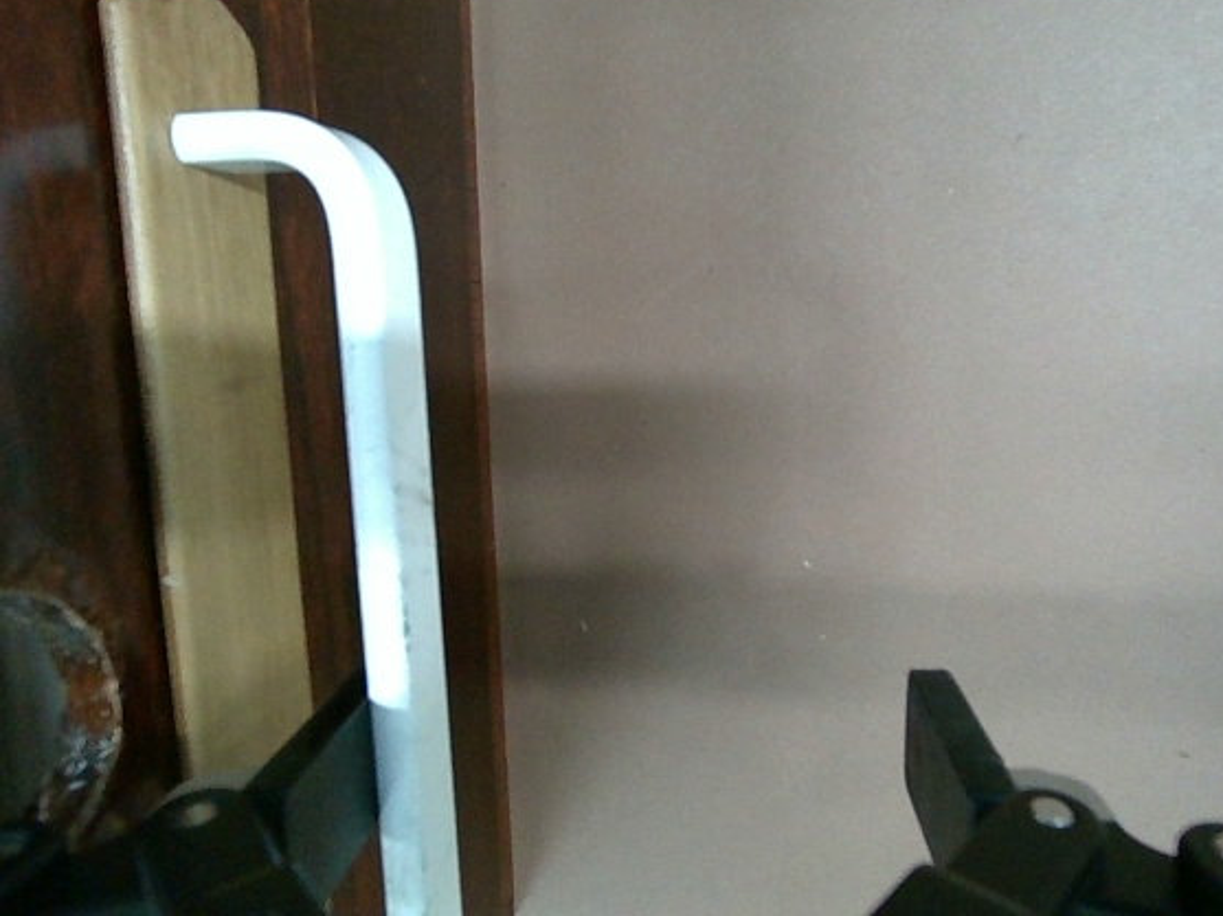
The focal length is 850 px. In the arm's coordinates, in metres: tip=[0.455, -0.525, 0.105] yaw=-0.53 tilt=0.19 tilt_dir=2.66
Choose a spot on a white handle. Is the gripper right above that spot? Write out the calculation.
White handle: pixel (354, 181)
Spot straight below the gripper: (748, 551)
Offset right in the picture ≈ -0.034 m
Offset up in the picture ≈ 0.098 m
Picture right, in the arm's axes = (cos(yaw), sin(yaw)) = (cos(-0.53), sin(-0.53)) = (0.863, -0.506)
Picture up, in the arm's axes = (-sin(yaw), cos(yaw)) = (0.506, 0.863)
Move = offset right · picture right + offset up · picture up = -0.034 · (0.863, -0.506) + 0.098 · (0.506, 0.863) = (0.020, 0.102) m
New position = tip + move = (0.455, -0.525) + (0.020, 0.102) = (0.475, -0.423) m
Length of the move = √(0.020² + 0.102²) = 0.104 m
Lined up (within 0.02 m)? 0.104 ≥ 0.02, so no
